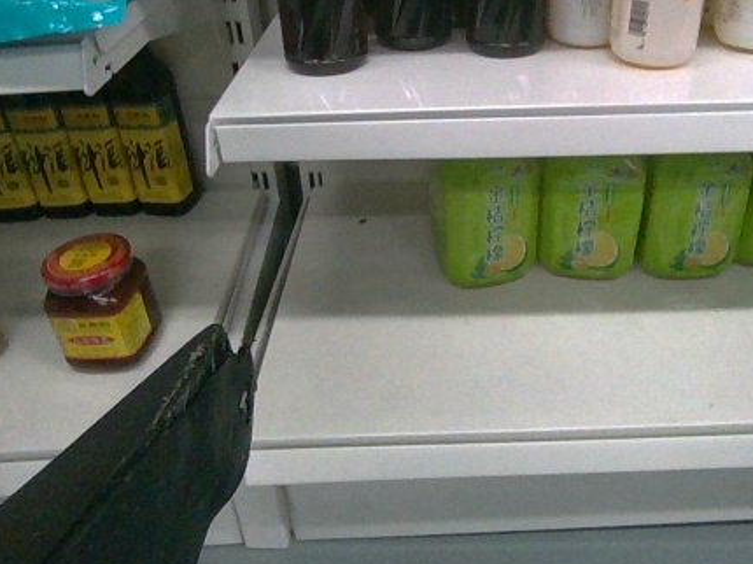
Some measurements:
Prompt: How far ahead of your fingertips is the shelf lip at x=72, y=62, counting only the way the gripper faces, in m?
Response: 0.345 metres

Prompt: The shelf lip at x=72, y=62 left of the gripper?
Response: yep

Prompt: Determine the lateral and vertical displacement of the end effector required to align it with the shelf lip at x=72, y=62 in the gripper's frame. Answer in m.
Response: left: 0.248 metres and down: 0.092 metres

